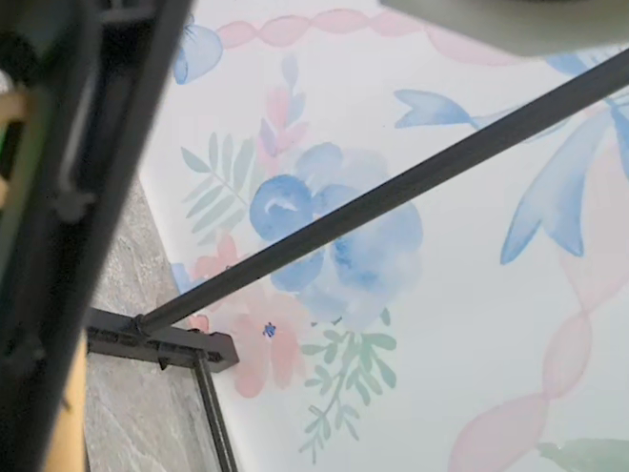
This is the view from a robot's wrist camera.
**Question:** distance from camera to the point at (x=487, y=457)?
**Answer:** 59.0 cm.

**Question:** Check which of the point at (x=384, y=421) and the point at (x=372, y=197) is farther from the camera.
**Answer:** The point at (x=384, y=421).

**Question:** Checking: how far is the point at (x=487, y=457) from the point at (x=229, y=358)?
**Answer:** 20.4 cm.

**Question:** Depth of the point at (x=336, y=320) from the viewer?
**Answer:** 63.4 cm.

